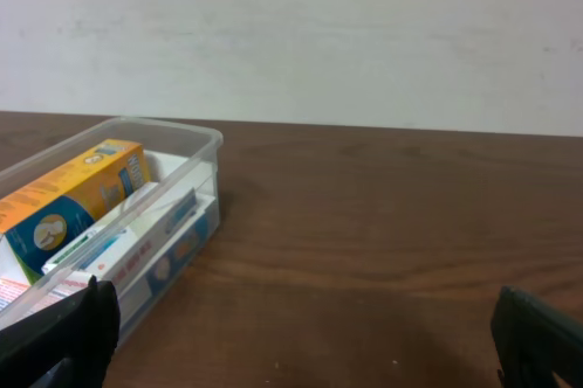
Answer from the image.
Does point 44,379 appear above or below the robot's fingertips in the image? below
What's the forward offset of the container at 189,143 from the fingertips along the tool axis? 10.7 in
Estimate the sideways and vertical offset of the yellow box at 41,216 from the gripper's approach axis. left 7.4 in, then down 2.6 in
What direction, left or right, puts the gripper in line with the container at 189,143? left
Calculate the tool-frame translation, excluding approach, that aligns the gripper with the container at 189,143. left 4.4 in, then down 2.0 in
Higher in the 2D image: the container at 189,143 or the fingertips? the container at 189,143
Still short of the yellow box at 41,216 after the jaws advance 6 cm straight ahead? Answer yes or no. yes
